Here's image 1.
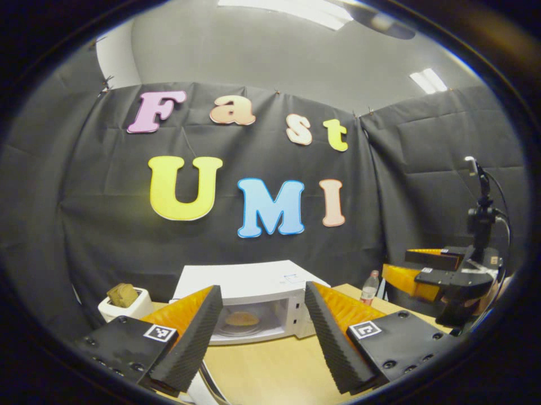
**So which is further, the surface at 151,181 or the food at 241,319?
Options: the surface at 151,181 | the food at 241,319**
the surface at 151,181

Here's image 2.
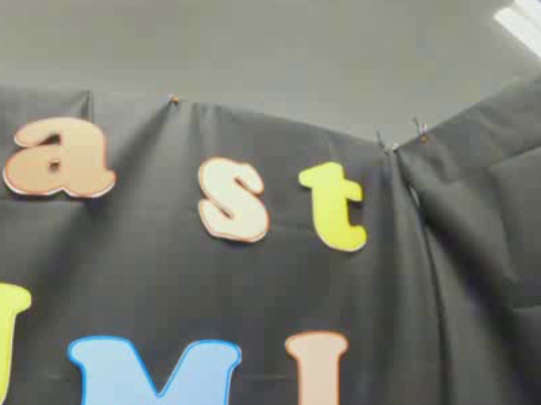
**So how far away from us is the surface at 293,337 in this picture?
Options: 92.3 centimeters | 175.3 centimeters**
92.3 centimeters

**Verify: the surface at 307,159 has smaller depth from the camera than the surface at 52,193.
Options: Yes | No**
No

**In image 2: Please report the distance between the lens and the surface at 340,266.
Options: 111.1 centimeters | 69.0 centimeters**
111.1 centimeters

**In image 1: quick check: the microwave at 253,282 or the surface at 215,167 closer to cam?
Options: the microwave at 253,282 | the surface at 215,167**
the microwave at 253,282

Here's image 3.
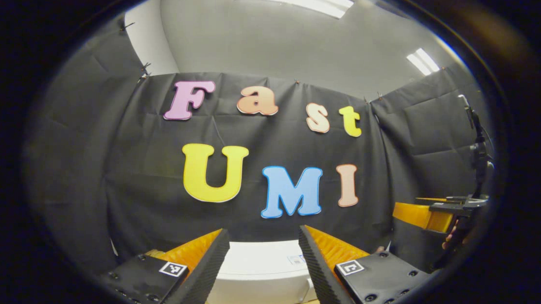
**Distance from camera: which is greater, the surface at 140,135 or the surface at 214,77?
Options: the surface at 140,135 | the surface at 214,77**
the surface at 214,77

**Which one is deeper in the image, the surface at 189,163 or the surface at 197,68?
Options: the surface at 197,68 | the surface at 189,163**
the surface at 197,68

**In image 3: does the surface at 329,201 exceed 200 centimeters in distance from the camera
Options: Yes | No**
No

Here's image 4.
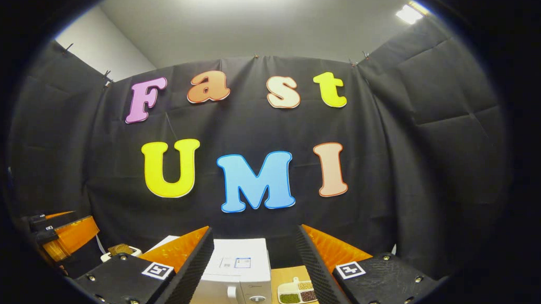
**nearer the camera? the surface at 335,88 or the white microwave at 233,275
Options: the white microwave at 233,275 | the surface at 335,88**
the white microwave at 233,275

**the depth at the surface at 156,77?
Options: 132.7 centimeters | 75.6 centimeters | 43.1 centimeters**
75.6 centimeters

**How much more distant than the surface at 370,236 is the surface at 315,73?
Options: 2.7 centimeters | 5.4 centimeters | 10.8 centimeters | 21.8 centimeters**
21.8 centimeters

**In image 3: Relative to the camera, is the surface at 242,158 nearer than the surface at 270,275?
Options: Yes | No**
No

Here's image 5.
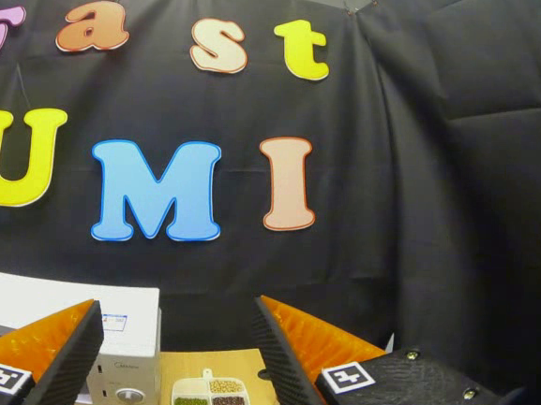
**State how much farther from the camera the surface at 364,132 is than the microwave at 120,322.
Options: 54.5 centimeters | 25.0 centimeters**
54.5 centimeters

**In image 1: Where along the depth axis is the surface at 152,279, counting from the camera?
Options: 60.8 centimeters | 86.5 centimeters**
60.8 centimeters

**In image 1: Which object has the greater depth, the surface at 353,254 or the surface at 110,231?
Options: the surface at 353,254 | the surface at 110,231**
the surface at 353,254

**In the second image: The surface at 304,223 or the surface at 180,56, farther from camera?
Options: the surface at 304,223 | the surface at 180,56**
the surface at 180,56

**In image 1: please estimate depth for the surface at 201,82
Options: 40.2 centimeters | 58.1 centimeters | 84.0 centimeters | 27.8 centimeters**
84.0 centimeters

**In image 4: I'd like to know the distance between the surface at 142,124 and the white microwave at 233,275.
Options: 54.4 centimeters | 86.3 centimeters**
86.3 centimeters

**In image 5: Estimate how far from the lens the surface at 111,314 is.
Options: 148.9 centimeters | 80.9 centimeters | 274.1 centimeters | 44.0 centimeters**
44.0 centimeters

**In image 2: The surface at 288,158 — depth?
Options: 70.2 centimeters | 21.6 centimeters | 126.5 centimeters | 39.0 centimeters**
126.5 centimeters

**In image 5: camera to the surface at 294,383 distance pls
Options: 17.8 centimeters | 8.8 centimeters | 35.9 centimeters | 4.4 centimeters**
8.8 centimeters

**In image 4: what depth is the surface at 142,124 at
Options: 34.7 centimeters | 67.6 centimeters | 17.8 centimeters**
67.6 centimeters

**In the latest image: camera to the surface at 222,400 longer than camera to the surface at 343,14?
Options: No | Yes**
No

